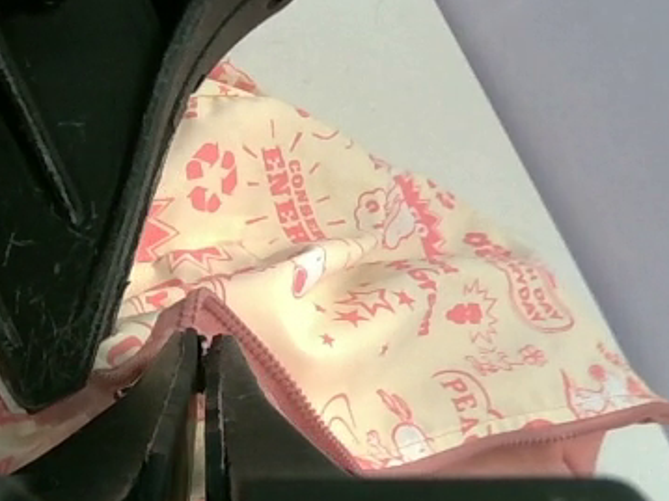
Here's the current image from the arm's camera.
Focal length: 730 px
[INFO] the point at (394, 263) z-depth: 37 cm.
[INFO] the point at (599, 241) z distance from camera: 68 cm.
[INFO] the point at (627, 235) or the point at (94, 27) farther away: The point at (627, 235).
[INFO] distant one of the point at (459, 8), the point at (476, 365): The point at (459, 8).
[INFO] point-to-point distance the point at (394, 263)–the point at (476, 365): 6 cm.
